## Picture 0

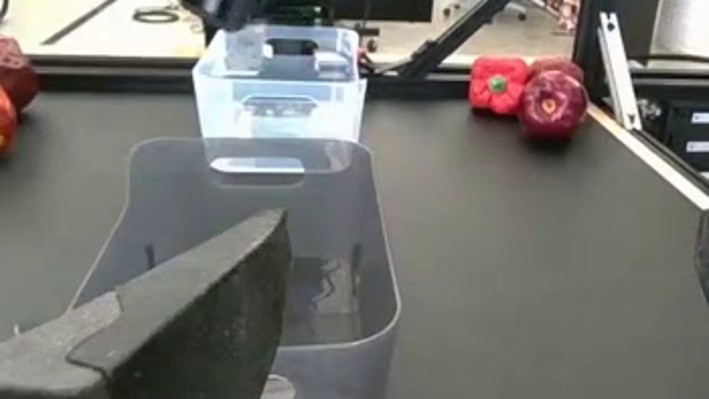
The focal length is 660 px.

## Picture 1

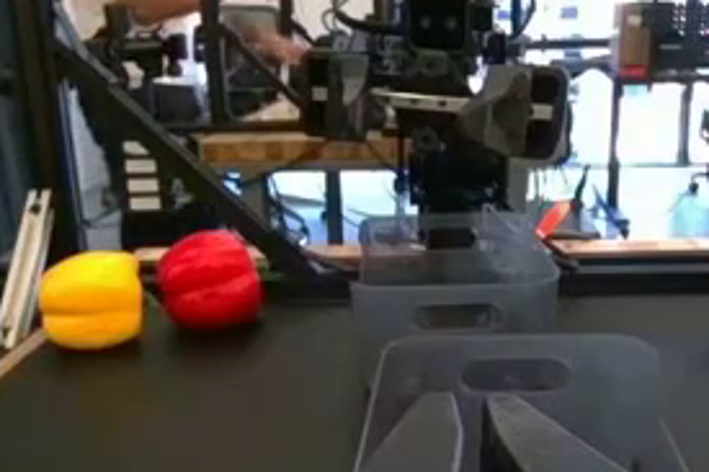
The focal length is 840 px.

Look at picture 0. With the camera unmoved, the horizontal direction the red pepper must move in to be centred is left.
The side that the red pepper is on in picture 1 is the left.
